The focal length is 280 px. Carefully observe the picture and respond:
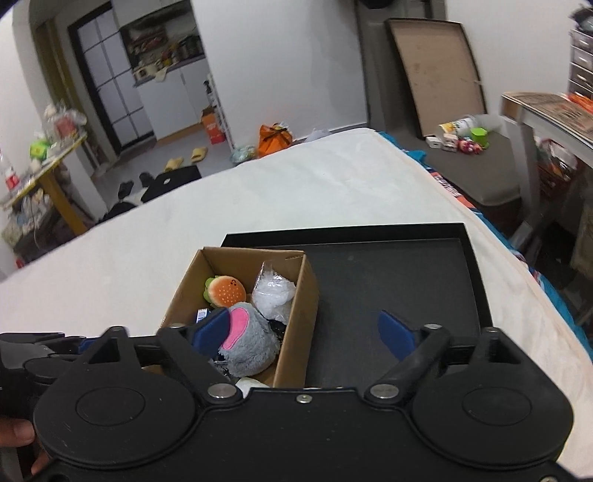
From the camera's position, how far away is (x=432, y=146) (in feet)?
2.325

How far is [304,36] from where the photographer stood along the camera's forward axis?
4.079 ft

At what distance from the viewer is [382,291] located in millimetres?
376

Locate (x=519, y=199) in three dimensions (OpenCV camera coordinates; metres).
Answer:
(0.519, -0.109, 0.514)

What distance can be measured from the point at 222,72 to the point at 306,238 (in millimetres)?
1329

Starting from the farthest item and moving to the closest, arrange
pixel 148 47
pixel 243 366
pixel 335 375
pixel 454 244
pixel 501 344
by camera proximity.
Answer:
pixel 148 47, pixel 454 244, pixel 335 375, pixel 243 366, pixel 501 344

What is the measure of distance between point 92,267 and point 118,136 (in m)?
2.958

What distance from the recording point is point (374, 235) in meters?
0.430

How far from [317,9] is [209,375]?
1743 mm

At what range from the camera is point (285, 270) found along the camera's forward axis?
1.132 ft

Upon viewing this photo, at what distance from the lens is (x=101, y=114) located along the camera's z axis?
2.292m

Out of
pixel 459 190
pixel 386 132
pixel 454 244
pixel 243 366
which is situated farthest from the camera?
pixel 386 132

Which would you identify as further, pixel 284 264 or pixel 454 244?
pixel 454 244

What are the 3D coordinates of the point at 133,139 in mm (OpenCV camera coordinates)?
(-2046, -1263, 2672)

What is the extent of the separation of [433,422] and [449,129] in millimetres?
846

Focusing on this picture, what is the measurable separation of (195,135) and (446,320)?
8.704 ft

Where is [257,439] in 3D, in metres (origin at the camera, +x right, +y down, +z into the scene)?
(-0.009, 0.037, 0.042)

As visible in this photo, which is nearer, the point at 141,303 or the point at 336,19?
the point at 141,303

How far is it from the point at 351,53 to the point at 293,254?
1608 millimetres

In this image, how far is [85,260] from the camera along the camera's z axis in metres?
0.584

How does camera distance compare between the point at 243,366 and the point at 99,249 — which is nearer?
the point at 243,366

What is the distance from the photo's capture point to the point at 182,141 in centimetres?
235.8

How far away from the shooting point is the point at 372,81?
4.777 ft
